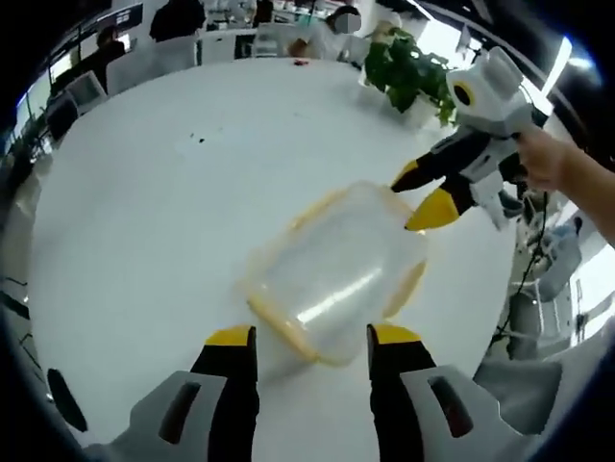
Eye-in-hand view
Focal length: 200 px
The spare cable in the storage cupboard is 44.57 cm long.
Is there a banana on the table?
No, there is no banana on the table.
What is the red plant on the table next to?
The plant is green, not red, and it is near the hand-held gripper on the right.
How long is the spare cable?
The spare cable is 44.57 cm long.
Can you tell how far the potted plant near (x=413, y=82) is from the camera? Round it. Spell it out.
fifteen inches
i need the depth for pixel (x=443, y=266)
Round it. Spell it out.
eleven inches
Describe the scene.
A gripper with yellow-tipped fingers faces a white table with a clear plastic container on it. On the right, a hand holds another yellow-tipped gripper near a leafy plant. People and chairs are visible in the background of what looks like an indoor workspace.
